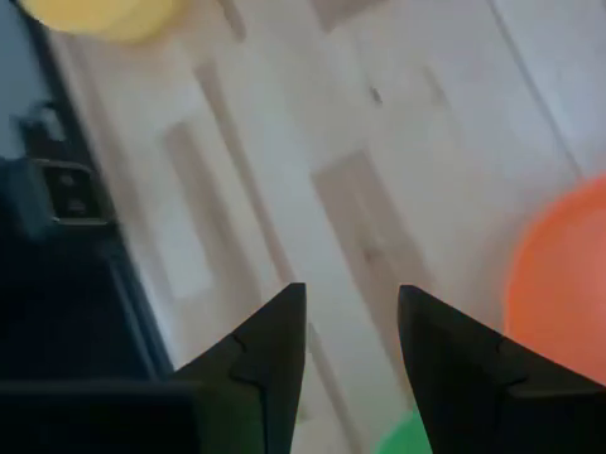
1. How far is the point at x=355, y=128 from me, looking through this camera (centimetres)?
24.0cm
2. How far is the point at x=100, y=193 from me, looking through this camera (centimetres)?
29.3cm
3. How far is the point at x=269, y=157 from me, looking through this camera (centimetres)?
25.6cm
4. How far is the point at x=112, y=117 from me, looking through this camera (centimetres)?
29.4cm
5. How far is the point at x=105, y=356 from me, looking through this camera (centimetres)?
29.6cm
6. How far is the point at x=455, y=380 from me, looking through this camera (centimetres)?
7.2cm
